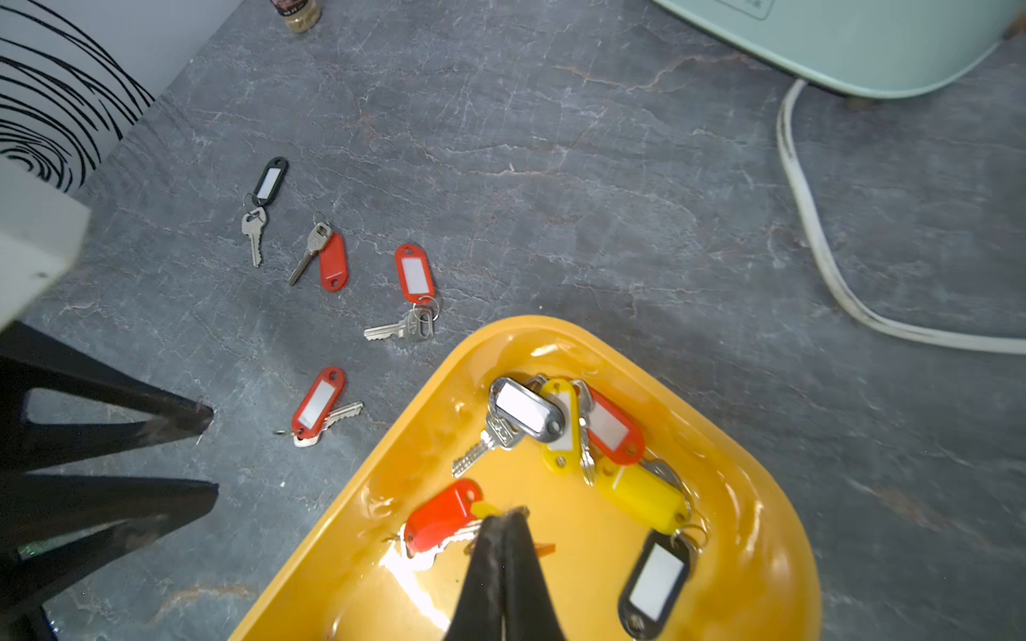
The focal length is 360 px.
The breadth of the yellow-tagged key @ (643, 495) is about 0.023 m.
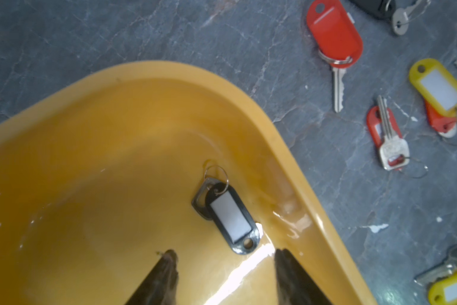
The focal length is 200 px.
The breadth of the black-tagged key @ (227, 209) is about 0.022 m.
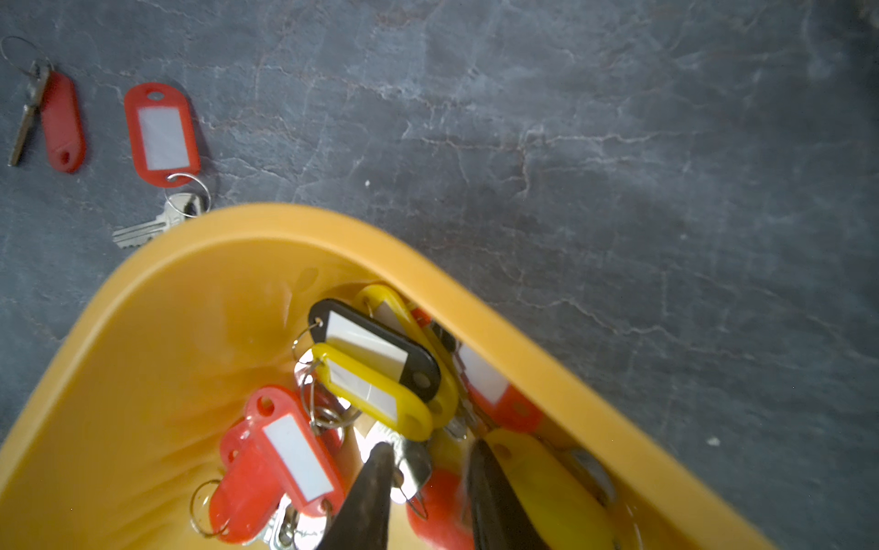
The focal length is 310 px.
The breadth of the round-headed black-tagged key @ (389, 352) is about 0.014 m.
